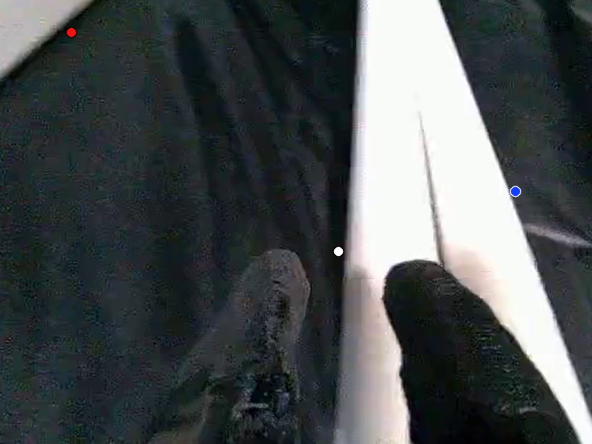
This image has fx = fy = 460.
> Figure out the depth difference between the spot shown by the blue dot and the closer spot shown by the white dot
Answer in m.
0.031 metres.
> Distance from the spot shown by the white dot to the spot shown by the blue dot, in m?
0.104 metres.
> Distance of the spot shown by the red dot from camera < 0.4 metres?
Yep.
